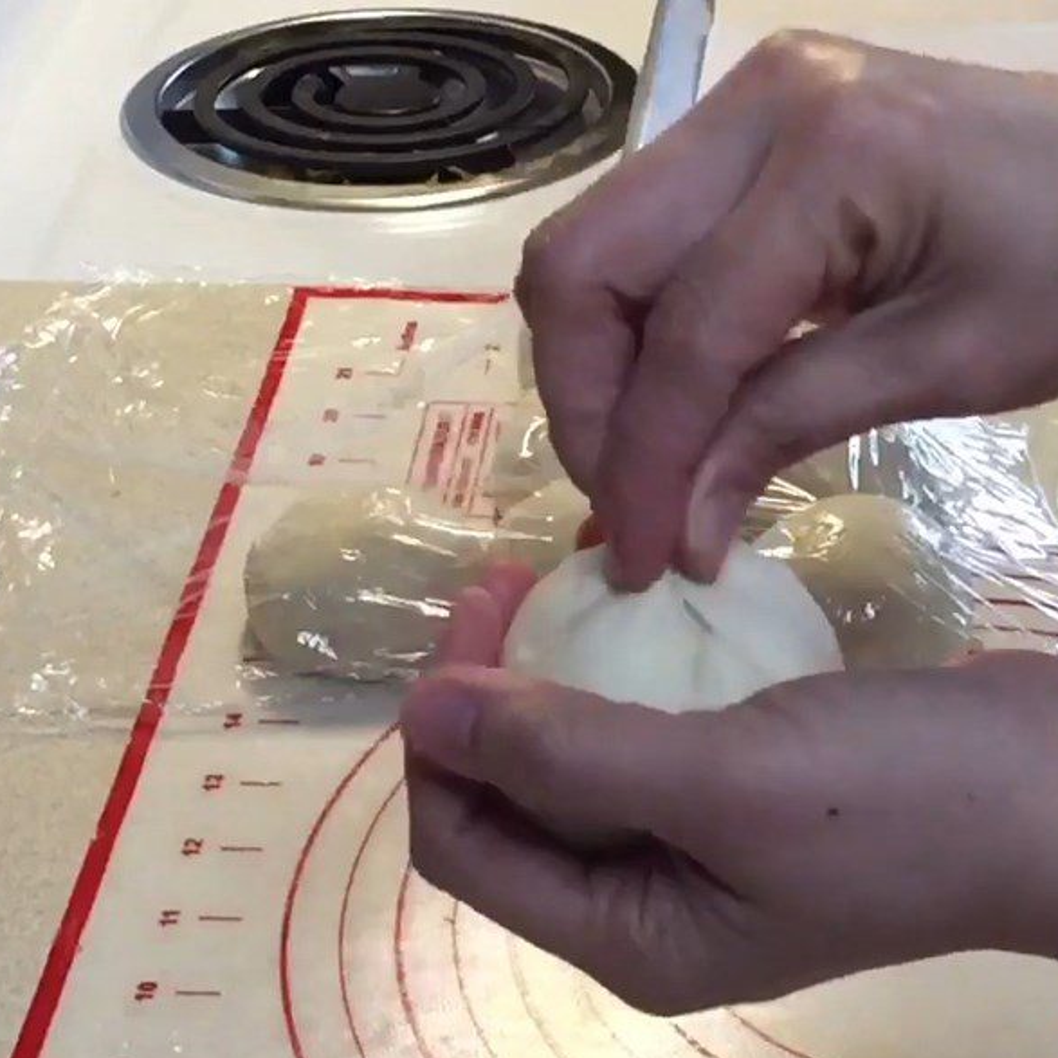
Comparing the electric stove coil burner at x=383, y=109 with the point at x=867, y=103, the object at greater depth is the electric stove coil burner at x=383, y=109.
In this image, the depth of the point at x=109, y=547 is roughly 83.7 cm.
